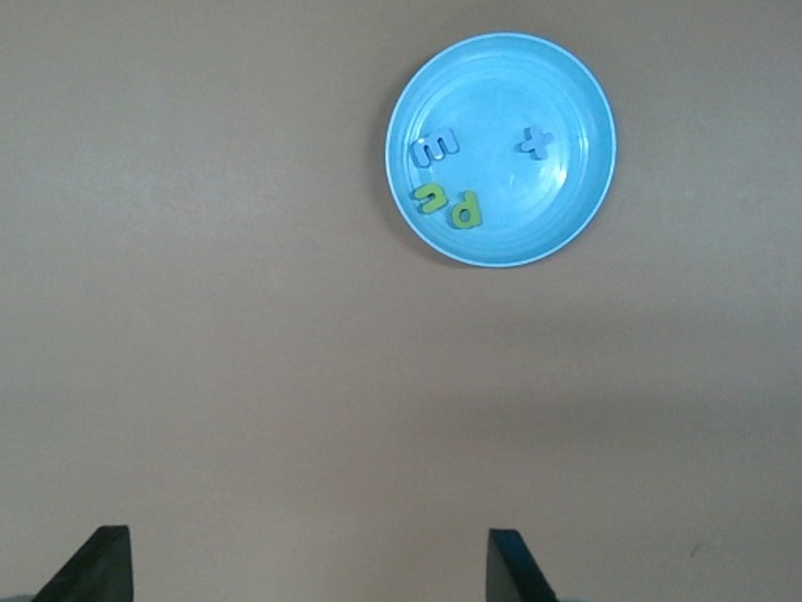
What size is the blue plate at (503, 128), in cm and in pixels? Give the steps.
Real span ≈ 19.8 cm
Edge pixels: (500, 33), (500, 265)
Apparent span = 265 − 33 = 232 px
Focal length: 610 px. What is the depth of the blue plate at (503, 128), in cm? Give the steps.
Depth = focal length × real span / apparent span = 610 × 19.8 / 232 = 52.1 cm
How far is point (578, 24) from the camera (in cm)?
53.1
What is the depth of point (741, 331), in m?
0.564
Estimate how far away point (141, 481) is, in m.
0.612
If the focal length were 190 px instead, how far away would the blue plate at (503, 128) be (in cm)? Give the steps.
Depth = focal length × real span / apparent span = 190 × 19.8 / 232 = 16.2 cm
